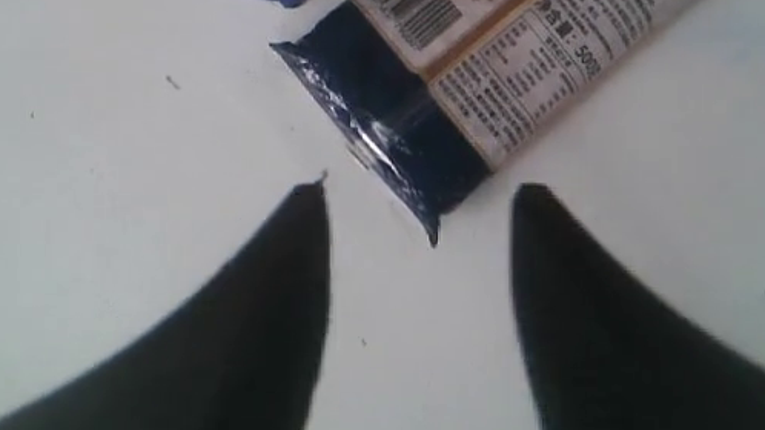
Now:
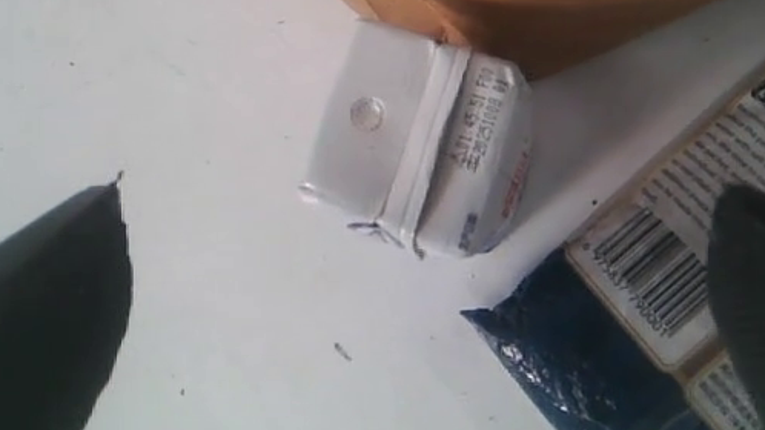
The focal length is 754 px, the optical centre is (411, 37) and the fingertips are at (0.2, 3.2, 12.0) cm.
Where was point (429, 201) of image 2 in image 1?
out of view
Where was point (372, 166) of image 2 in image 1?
out of view
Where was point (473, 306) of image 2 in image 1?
[280, 40]
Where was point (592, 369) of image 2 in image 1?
[363, 75]
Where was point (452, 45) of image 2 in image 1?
out of view
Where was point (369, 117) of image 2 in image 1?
out of view
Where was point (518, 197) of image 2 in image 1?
out of view
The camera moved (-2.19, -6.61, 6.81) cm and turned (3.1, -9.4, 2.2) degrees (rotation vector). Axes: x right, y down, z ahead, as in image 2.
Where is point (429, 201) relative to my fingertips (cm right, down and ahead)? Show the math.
Match in image 1: out of view, so can't triangulate
Depth ≈ 16.3 cm
Right of the camera = (x - centre x) * depth / focal length = (429 - 411) * 16.3 / 754 = 0.4 cm
Down from the camera = (y - centre y) * depth / focal length = (201 - 37) * 16.3 / 754 = 3.5 cm
From the fingertips = (right, down, depth) - fingertips = (0.4, 3.5, 16.3) - (0.2, 3.2, 12.0) = (0.2, 0.3, 4.3) cm
If I closed now, would that point be between the fingertips? no
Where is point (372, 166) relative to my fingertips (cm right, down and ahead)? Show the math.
Match in image 1: out of view, so can't triangulate
Depth ≈ 16.6 cm
Right of the camera = (x - centre x) * depth / focal length = (372 - 411) * 16.6 / 754 = -0.9 cm
Down from the camera = (y - centre y) * depth / focal length = (166 - 37) * 16.6 / 754 = 2.8 cm
From the fingertips = (right, down, depth) - fingertips = (-0.9, 2.8, 16.6) - (0.2, 3.2, 12.0) = (-1.1, -0.4, 4.6) cm
If I closed now, would that point be between the fingertips? no
